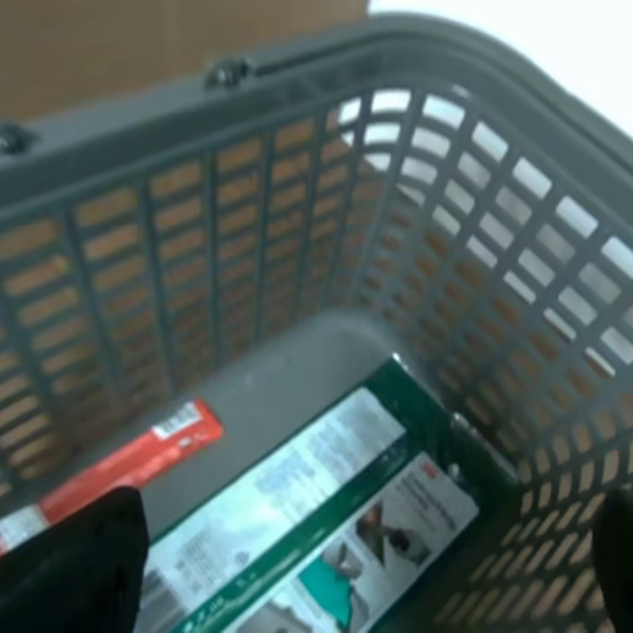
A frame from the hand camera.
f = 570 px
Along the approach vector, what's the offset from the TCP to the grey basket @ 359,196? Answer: 12.1 in.
